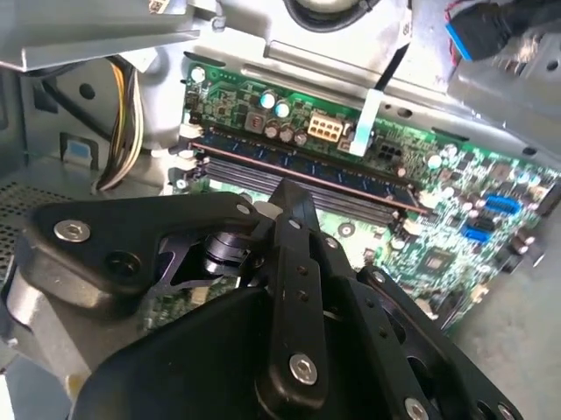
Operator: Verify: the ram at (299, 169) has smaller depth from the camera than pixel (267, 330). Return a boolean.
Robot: False
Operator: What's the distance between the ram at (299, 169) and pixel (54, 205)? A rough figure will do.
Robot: 13 cm
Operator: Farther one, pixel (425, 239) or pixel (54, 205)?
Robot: Pixel (425, 239)
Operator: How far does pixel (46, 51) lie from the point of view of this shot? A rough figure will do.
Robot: 8 cm
